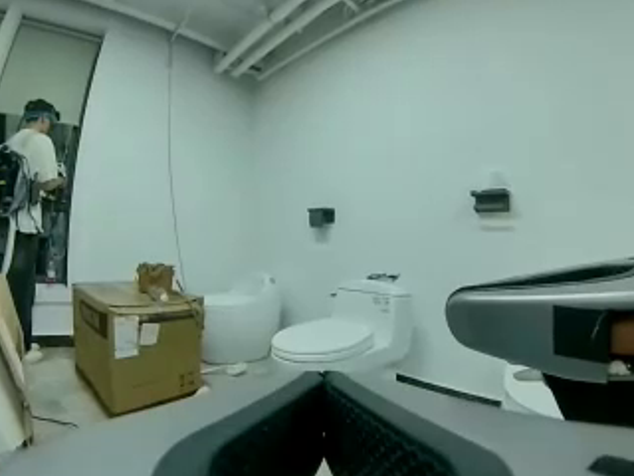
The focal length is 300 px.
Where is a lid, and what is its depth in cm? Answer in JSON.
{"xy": [325, 340], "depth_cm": 125.3}
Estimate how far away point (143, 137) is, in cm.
234.5
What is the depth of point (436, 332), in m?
1.59
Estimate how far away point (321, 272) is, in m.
2.24
